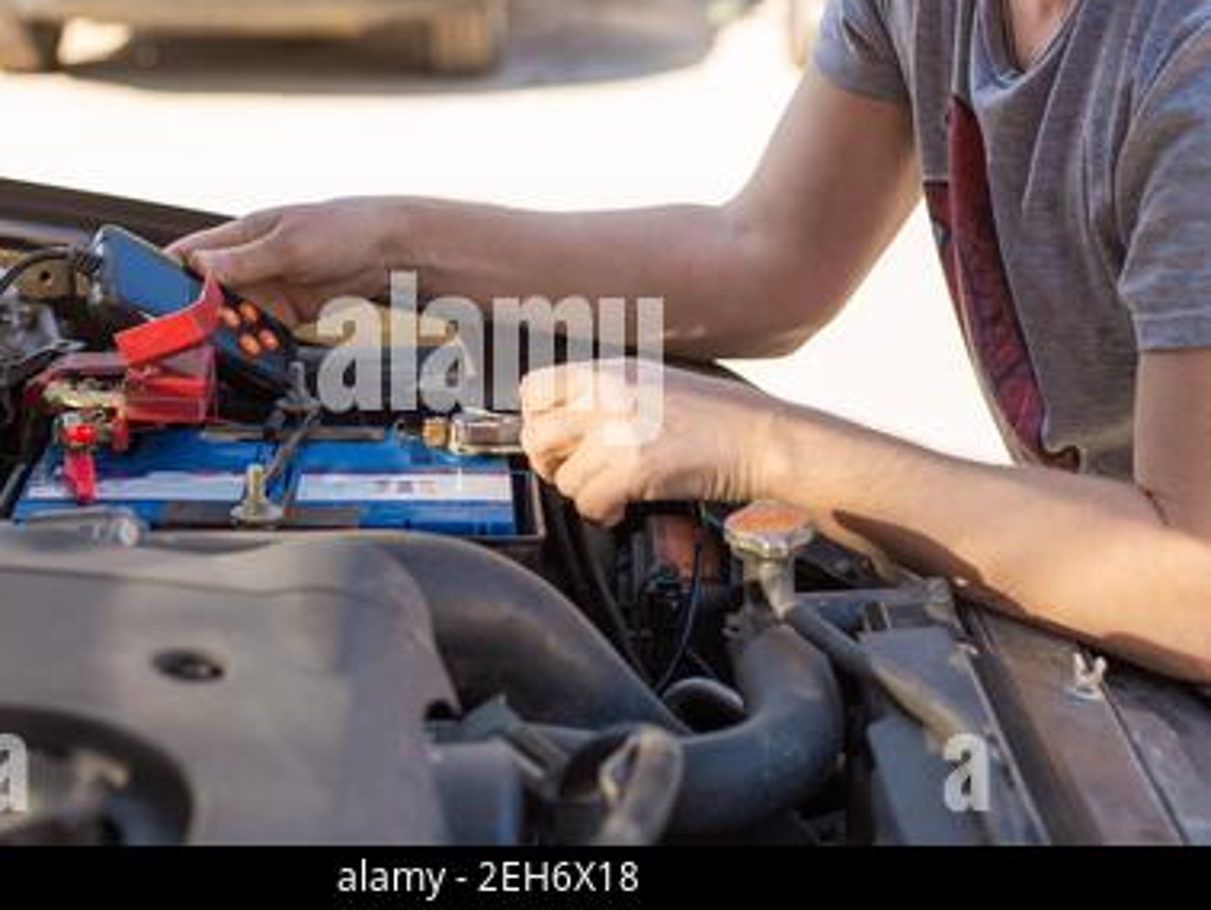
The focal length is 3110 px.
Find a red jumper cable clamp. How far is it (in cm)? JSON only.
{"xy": [132, 389], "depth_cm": 161.6}
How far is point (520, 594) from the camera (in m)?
1.370
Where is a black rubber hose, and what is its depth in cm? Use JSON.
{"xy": [610, 696], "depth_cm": 137.3}
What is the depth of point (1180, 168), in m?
1.518
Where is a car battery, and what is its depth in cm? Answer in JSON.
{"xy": [299, 485], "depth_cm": 155.8}
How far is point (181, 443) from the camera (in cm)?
161.2
